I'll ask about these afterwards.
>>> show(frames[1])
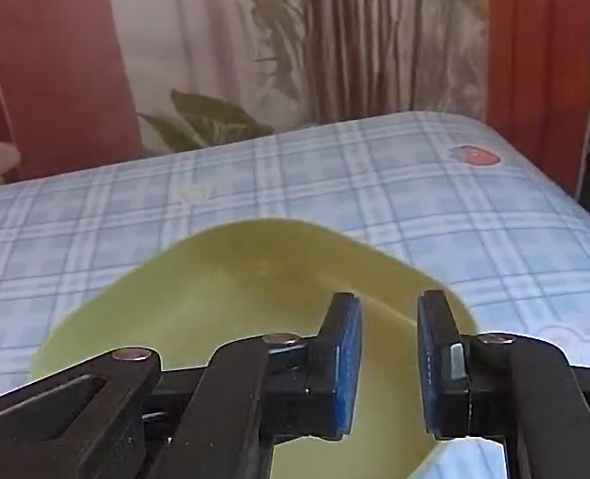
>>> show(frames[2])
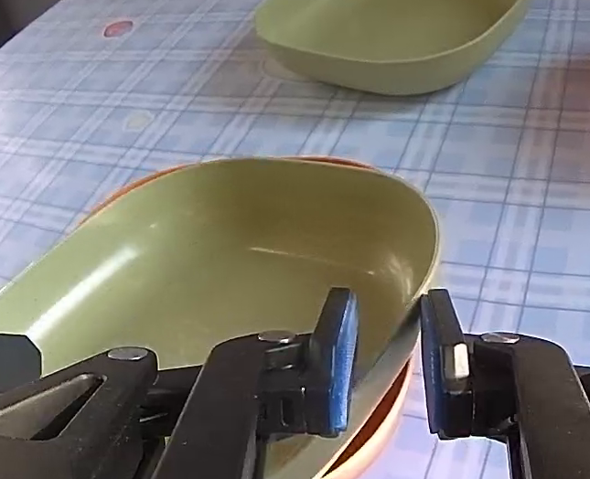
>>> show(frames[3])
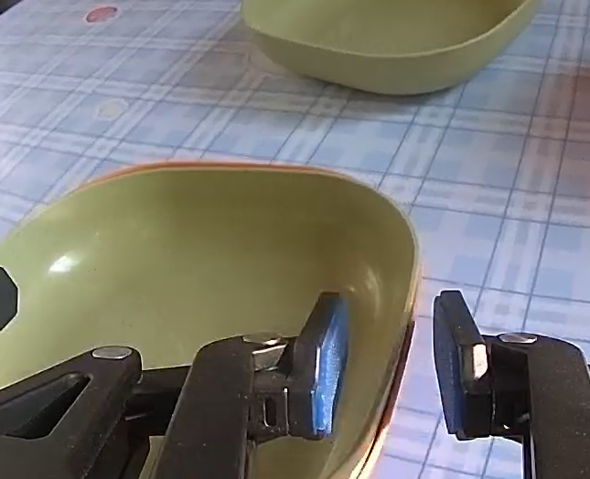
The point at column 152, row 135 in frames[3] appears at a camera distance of 334 mm.
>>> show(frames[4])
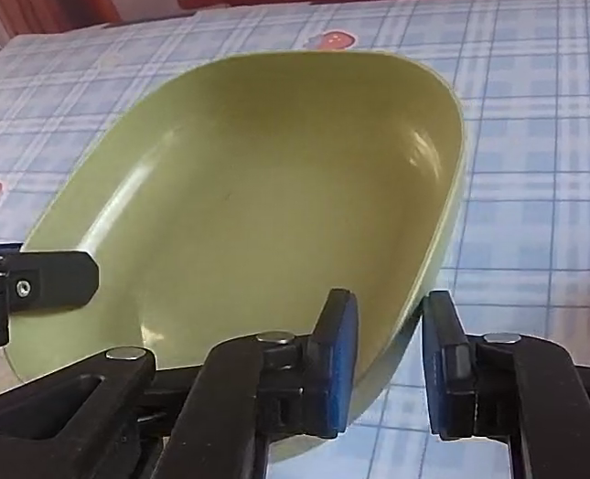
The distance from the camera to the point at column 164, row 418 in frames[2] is 88 mm.
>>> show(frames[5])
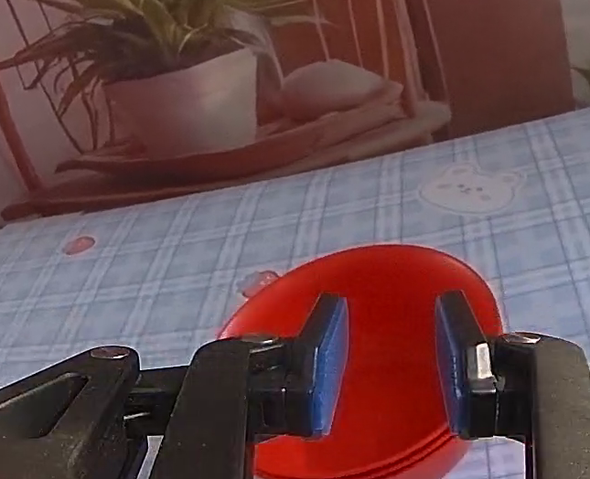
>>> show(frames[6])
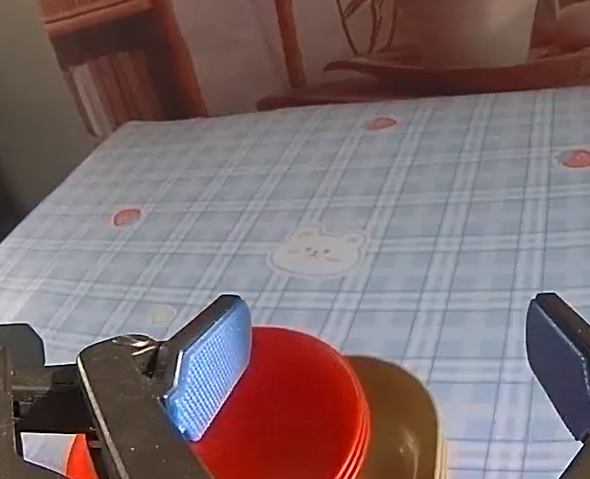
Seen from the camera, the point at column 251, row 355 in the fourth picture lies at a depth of 95 mm.
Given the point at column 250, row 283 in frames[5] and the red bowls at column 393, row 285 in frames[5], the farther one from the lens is the point at column 250, row 283 in frames[5].
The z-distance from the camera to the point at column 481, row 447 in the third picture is 181 mm.
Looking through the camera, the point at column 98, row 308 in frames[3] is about 210 mm away.
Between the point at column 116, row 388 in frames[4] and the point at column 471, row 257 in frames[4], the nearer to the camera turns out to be the point at column 116, row 388 in frames[4].
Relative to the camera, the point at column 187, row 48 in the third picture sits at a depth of 396 mm.
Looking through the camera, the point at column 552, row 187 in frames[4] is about 264 mm away.
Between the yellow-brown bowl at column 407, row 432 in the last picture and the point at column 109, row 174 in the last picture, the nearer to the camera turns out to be the yellow-brown bowl at column 407, row 432 in the last picture.
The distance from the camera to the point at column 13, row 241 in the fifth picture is 558 mm.
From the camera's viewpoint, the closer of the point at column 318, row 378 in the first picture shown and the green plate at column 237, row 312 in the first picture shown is the point at column 318, row 378 in the first picture shown.
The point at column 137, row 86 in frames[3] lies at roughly 373 mm from the camera.
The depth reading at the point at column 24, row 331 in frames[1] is 306 mm.
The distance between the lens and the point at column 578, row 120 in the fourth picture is 285 mm.
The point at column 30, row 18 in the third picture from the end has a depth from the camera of 616 mm.
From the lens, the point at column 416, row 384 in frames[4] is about 229 mm away.
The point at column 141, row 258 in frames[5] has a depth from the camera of 469 mm.
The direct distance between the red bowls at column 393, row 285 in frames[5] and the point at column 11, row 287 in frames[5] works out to 327 mm.
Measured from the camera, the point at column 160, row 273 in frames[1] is 283 mm away.
